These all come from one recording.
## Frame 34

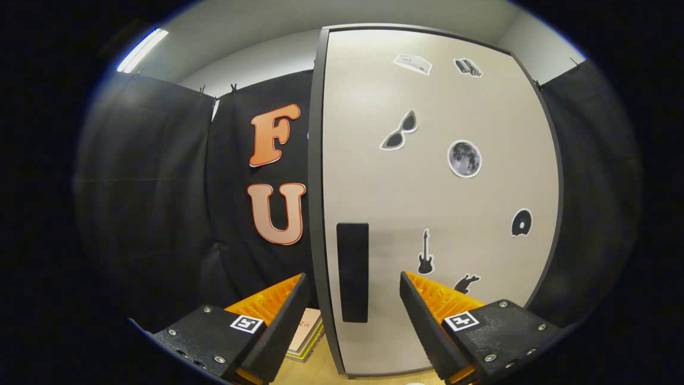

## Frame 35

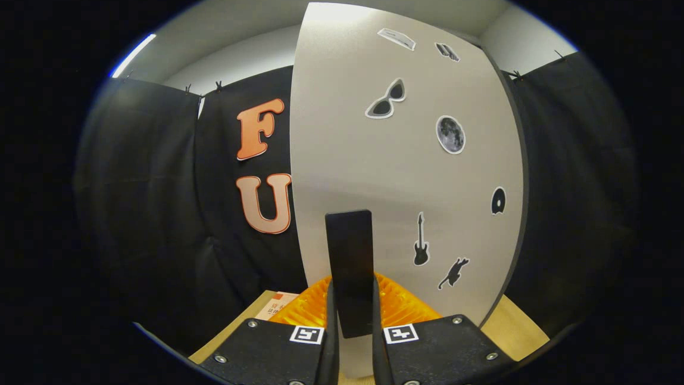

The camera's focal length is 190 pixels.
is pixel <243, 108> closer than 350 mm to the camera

nope

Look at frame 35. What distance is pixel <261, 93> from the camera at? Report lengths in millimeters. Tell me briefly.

799 mm from the camera.

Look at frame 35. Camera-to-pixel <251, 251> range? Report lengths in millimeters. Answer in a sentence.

The depth is 839 mm.

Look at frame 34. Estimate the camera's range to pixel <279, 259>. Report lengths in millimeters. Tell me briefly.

Roughly 826 mm.

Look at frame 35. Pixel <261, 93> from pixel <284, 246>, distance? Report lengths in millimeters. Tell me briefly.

Roughly 857 mm in a straight line.

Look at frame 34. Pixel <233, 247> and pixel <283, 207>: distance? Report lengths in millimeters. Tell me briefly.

393 mm

